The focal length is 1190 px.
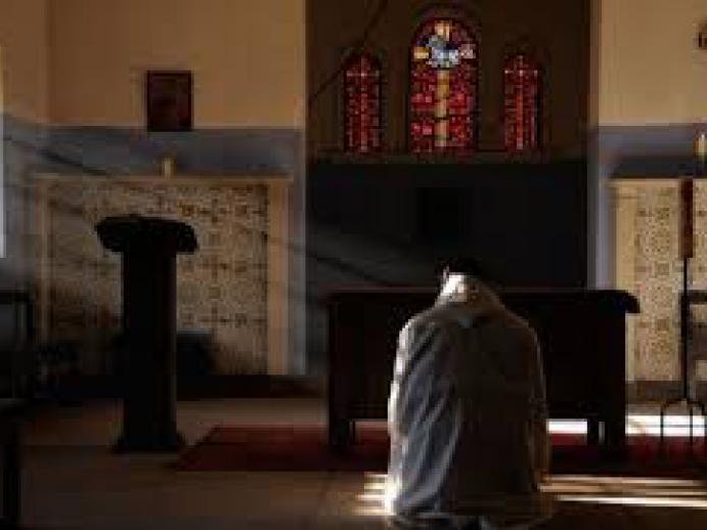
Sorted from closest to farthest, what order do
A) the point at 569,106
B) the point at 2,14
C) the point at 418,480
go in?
the point at 418,480 → the point at 2,14 → the point at 569,106

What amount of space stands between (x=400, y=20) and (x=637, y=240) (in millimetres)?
4077

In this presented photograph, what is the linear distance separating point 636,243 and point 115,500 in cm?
671

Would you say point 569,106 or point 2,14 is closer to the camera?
point 2,14

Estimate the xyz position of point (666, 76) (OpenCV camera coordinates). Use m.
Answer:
(3.18, -1.92, 12.05)

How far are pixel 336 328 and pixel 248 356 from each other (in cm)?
423

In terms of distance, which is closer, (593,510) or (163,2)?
(593,510)

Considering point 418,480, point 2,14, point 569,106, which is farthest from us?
point 569,106

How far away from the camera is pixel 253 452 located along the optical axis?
8780 mm

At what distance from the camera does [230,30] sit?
13.0 m

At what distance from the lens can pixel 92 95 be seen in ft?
42.7

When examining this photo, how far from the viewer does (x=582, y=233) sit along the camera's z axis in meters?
13.7

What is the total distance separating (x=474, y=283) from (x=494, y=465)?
3.19 ft

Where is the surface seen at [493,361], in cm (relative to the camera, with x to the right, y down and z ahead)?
(70, 48, 593)

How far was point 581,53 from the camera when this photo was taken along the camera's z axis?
1382 cm

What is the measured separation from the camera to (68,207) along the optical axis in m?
12.8

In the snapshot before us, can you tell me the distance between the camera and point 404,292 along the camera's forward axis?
8.71 metres

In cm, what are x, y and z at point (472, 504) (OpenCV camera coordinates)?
(58, 116, 575)

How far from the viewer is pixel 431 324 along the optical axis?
6.01m

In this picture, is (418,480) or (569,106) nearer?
(418,480)

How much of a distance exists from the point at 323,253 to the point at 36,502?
6737 millimetres

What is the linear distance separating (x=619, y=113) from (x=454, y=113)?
245cm

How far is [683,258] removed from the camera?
8216mm
